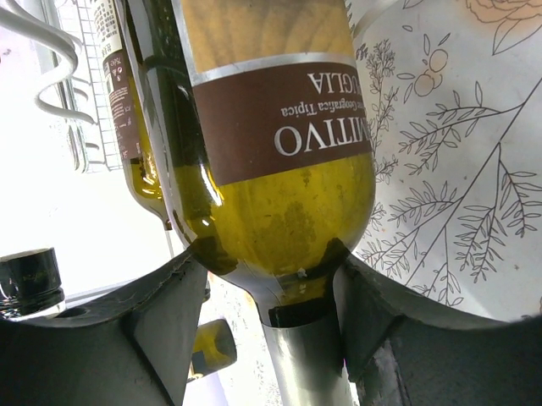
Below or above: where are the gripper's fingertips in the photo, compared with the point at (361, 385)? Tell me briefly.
In the photo, the gripper's fingertips are above the point at (361, 385).

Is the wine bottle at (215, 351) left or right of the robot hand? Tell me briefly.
Easy: left.

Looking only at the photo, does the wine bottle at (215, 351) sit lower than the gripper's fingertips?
Yes.

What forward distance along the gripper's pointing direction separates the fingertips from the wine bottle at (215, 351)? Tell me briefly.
2.8in in the pointing direction.

